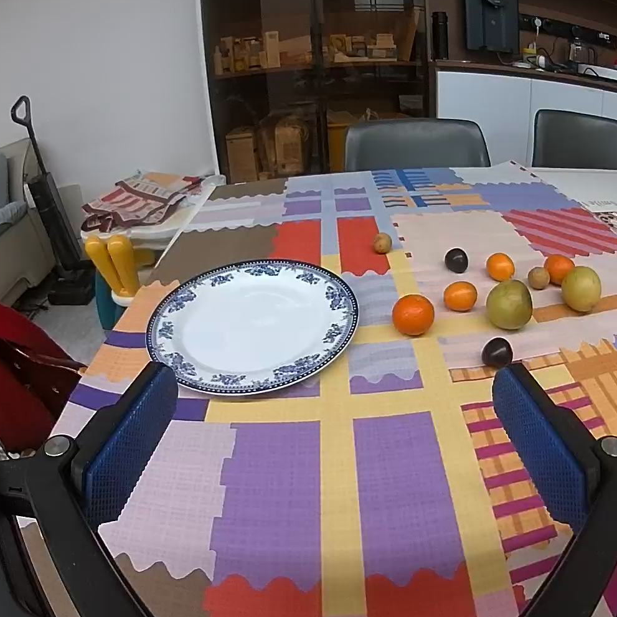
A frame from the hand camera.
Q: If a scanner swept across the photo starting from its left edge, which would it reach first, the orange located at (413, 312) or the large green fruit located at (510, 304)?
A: the orange
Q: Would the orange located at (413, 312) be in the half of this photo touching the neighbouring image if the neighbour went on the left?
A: no
